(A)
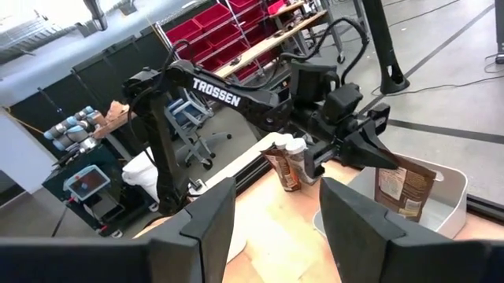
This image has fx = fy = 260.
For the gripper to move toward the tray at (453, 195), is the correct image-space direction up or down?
Down.

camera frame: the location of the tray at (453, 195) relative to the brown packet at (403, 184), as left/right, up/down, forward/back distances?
8.9cm to the right, 2.0cm down and 2.2cm forward.

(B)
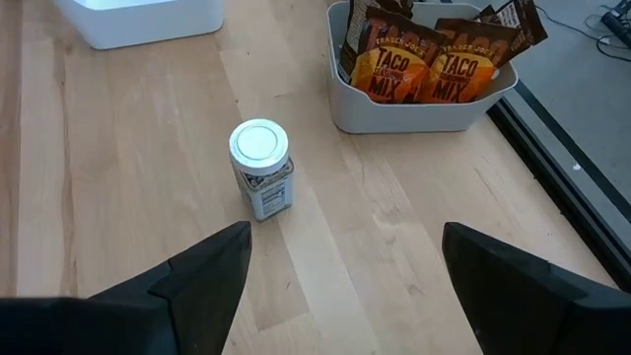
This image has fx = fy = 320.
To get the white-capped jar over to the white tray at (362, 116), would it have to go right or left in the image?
Right.

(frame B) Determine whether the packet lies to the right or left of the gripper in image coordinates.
Right.

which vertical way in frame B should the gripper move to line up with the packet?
Up.

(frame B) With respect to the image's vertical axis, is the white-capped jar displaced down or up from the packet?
Down.

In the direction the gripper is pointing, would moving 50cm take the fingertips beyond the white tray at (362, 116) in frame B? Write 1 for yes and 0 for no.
1

